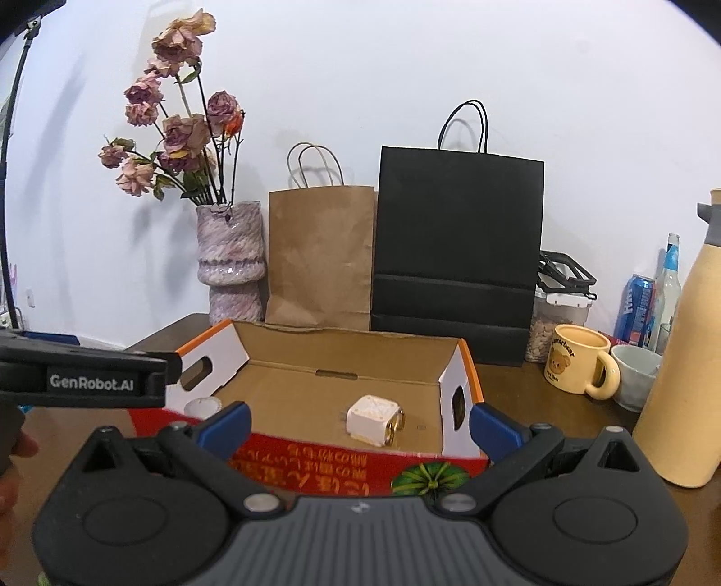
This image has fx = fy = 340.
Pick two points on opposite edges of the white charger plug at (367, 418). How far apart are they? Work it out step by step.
Physical size ≈ 5.7 cm
Edge pixels: (347, 413), (400, 427)
Size in the image = sqrt((400 - 347)^2 + (427 - 413)^2) = 55 px
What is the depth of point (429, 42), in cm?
45.3
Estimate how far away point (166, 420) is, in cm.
25.2
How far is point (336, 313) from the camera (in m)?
0.58
